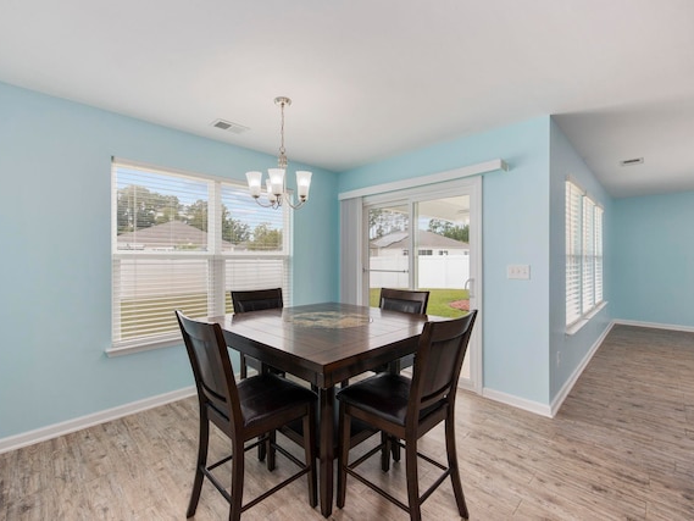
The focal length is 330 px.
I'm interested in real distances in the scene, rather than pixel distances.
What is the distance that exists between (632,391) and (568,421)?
47.5 inches

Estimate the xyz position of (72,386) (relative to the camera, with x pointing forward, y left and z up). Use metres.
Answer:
(2.40, 2.06, -0.94)

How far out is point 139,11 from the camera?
5.10ft

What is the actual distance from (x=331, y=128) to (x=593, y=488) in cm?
311

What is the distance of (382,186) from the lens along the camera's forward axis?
3.89 meters

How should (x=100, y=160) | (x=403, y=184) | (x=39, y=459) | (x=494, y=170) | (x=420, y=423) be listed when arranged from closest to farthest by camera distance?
1. (x=420, y=423)
2. (x=39, y=459)
3. (x=100, y=160)
4. (x=494, y=170)
5. (x=403, y=184)

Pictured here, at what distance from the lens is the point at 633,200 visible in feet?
21.2

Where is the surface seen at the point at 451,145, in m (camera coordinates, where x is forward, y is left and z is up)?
(3.41, -1.05, 1.16)

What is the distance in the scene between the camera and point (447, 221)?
355cm

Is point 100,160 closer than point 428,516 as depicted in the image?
No

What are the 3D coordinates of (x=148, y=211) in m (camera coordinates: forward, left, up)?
(2.85, 1.76, 0.43)

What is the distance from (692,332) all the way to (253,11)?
26.3 feet

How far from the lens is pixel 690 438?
2493mm

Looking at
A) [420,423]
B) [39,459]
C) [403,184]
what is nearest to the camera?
[420,423]

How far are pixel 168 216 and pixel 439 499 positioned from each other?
9.70 feet

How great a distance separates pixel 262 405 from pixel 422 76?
2197 millimetres

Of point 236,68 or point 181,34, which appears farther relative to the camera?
point 236,68

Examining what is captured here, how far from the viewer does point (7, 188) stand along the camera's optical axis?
2.15m

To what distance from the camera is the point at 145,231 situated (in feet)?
9.28

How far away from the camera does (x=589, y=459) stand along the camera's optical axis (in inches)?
86.4

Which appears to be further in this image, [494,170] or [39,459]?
[494,170]

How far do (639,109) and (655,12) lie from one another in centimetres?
136

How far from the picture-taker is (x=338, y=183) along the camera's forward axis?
4.56 m
